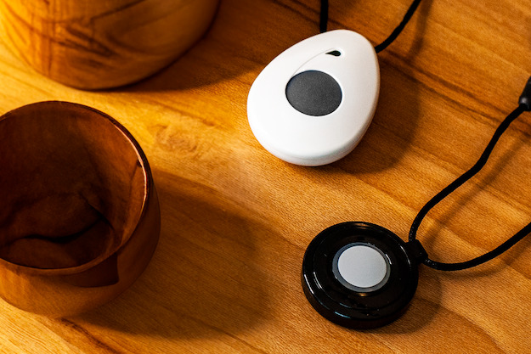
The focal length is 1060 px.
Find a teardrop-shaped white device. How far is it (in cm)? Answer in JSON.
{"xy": [315, 98], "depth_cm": 34.6}
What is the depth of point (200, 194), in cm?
34.2
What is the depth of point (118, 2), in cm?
31.8
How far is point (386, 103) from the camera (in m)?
0.365
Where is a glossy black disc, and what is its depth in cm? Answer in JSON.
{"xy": [360, 274], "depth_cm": 32.3}
